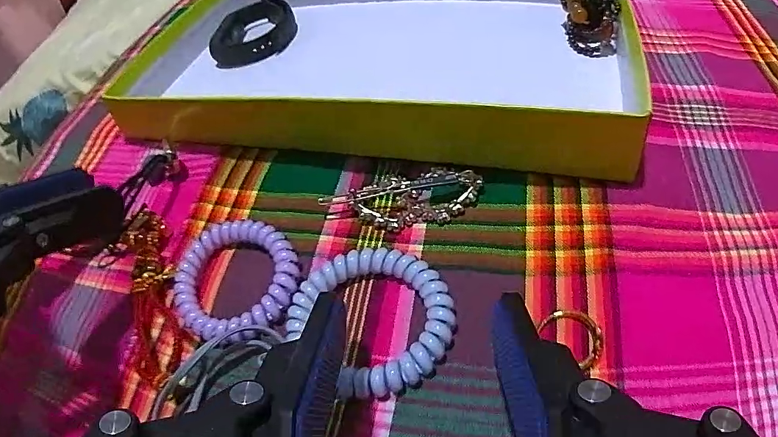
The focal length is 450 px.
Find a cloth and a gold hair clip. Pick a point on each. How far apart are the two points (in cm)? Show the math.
Cloth: at (750, 214), depth ≈ 14.3 cm
Gold hair clip: at (412, 200), depth ≈ 17.2 cm
Offset in the image plane ≈ 13.3 cm
Depth offset = 17.2 - 14.3 = 2.9 cm
Total distance = √(offset in the image plane² + depth offset²) = √(13.3² + 2.9²) = 13.6 cm
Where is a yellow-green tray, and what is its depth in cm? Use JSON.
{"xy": [382, 123], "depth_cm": 16.7}
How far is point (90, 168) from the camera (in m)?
0.224
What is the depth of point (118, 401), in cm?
12.9
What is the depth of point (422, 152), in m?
0.176
